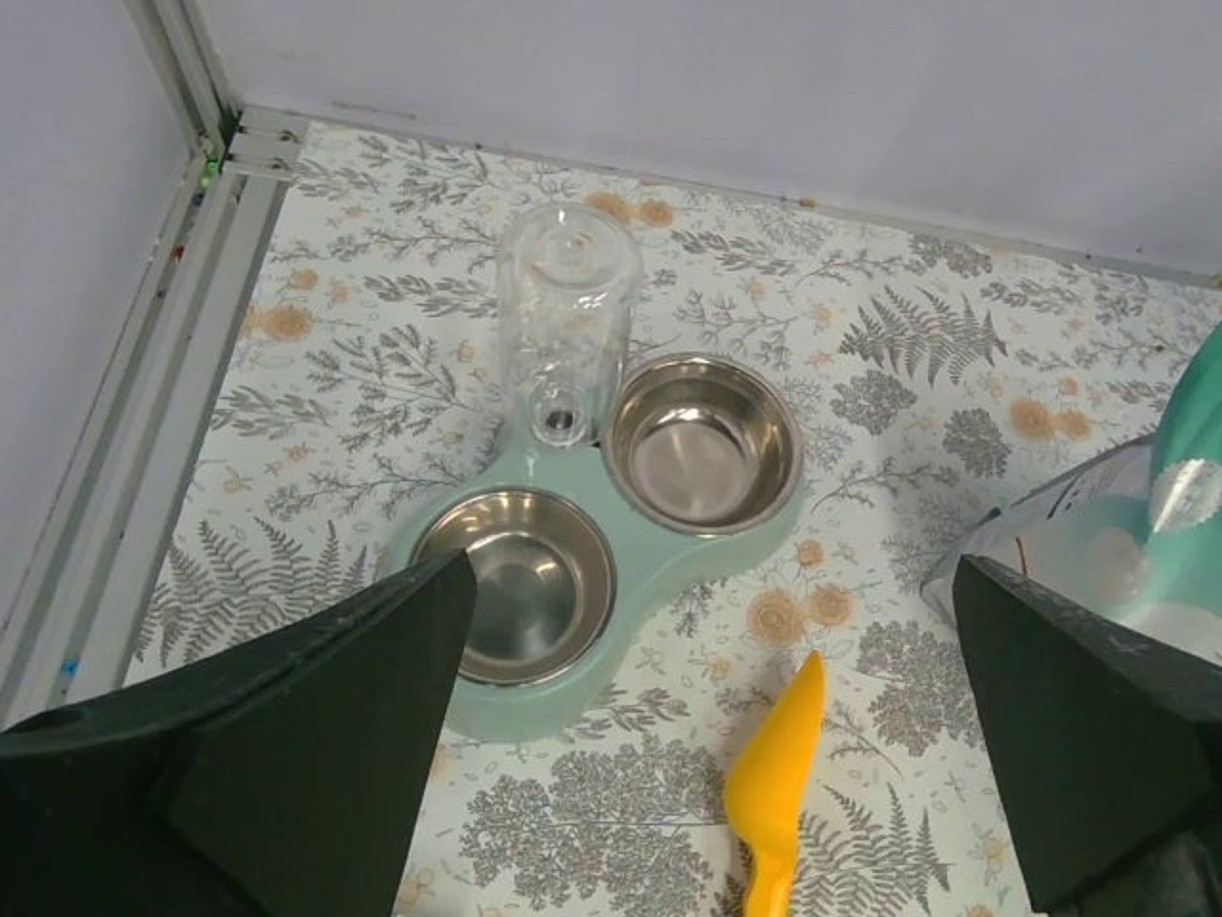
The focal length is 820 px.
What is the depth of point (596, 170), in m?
0.69
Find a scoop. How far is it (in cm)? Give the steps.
Pixel: (766, 784)
Opposite edges: (729, 775), (804, 788)
Span in the image = √((804 - 729)² + (788 - 775)²) = 76 px
Real span ≈ 4.3 cm
Depth = focal length · real span / span in the image = 820 · 4.3 / 76 = 46.4 cm
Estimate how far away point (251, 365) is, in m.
0.55
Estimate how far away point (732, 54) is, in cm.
60.7
